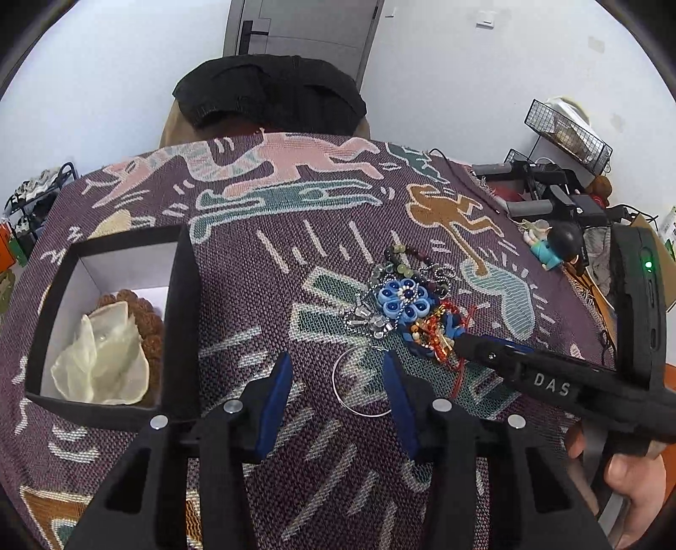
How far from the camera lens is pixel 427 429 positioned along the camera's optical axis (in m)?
0.069

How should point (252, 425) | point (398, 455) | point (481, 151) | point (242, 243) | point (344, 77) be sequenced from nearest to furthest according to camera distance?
1. point (252, 425)
2. point (398, 455)
3. point (242, 243)
4. point (344, 77)
5. point (481, 151)

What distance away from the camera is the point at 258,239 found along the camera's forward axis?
22.9cm

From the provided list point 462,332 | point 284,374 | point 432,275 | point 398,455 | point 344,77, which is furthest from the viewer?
point 344,77

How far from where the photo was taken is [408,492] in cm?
11.9

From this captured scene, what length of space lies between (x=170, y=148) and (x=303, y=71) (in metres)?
0.404

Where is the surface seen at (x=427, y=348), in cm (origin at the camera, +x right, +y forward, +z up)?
(6.3, 17.4, -4.2)

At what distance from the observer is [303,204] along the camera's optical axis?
0.275 m

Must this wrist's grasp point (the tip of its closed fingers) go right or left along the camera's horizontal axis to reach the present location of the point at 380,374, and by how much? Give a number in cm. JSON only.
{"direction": "right", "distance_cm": 2.9}

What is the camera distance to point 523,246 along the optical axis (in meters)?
0.343

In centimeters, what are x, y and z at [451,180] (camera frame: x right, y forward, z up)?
(21.7, 43.4, 21.0)

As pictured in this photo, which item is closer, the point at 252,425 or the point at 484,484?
the point at 252,425

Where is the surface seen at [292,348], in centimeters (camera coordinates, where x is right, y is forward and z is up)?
(-3.1, 17.0, -4.0)

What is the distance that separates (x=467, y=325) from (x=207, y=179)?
0.341 meters

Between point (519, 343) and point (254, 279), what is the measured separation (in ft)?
0.841

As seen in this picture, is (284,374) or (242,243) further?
(242,243)

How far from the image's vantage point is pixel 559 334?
22.7 centimetres

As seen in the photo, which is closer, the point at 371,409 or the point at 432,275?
the point at 371,409

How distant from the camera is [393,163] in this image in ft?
1.346

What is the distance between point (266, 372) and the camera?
0.156 m

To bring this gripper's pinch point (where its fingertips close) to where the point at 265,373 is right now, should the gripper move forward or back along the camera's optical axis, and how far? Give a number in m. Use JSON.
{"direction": "forward", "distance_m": 0.025}

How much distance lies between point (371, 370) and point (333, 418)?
0.043m

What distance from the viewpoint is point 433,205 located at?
338mm

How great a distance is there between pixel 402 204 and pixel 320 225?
0.122 meters

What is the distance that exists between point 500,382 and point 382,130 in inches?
60.26

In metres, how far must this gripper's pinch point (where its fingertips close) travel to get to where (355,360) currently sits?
0.046

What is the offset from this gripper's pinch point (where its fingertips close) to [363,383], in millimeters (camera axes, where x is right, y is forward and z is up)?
(17, 33, -27)
